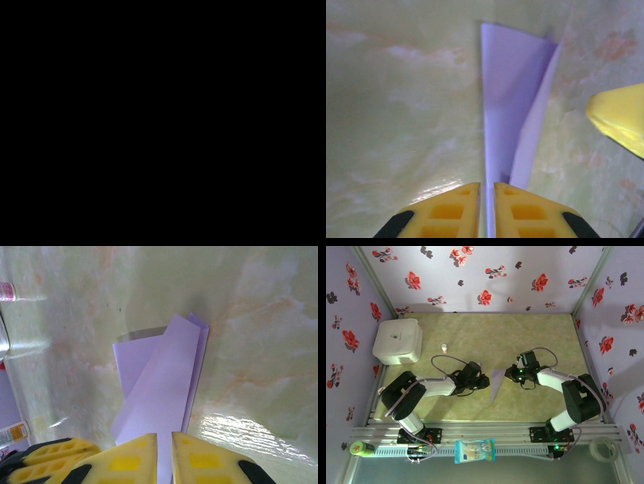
Is the separation between the plane at (x=510, y=94) and the camera under 20 cm? -> yes
Is the separation between the surface at (x=500, y=96) and the camera under 7 cm? -> no
Is the separation between the surface at (x=471, y=113) and the camera under 7 cm? -> no
